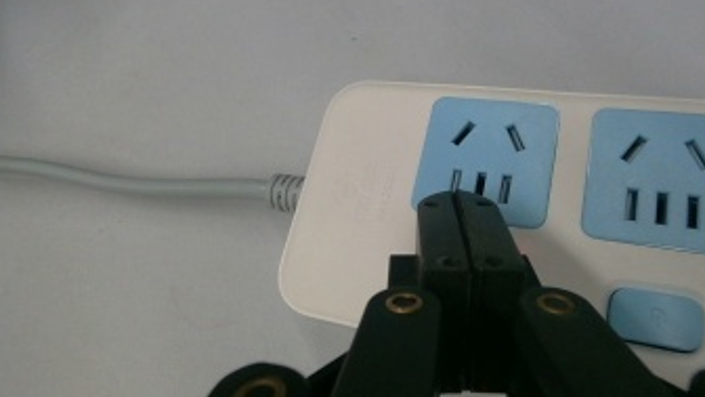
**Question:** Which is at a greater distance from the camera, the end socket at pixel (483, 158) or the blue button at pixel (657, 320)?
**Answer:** Probably the end socket.

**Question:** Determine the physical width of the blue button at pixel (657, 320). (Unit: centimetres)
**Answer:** Approximately 1.1 cm.

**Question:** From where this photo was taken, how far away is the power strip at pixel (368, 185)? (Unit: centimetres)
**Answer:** About 12.3 cm.

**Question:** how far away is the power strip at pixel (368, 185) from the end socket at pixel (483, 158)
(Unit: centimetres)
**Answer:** Roughly 3.1 cm in a straight line.

